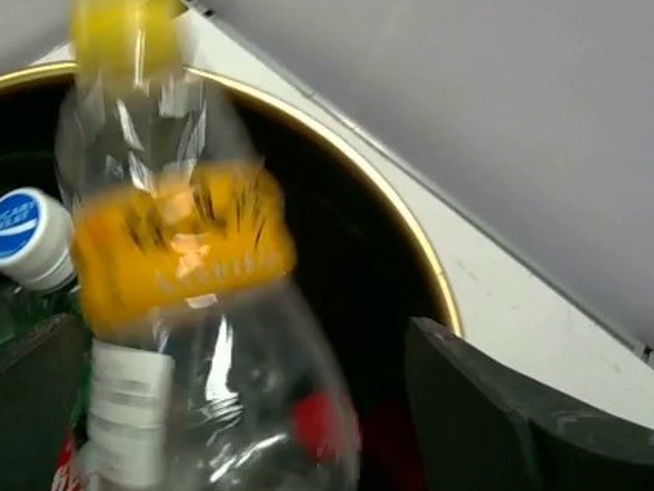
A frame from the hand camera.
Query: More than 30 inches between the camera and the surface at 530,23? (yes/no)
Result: no
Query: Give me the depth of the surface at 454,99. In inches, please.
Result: approx. 25.0 inches
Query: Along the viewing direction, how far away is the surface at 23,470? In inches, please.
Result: approx. 4.3 inches
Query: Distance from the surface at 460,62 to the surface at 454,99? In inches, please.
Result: approx. 1.5 inches
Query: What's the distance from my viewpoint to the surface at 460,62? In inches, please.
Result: approx. 23.9 inches
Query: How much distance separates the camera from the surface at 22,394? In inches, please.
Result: approx. 4.3 inches
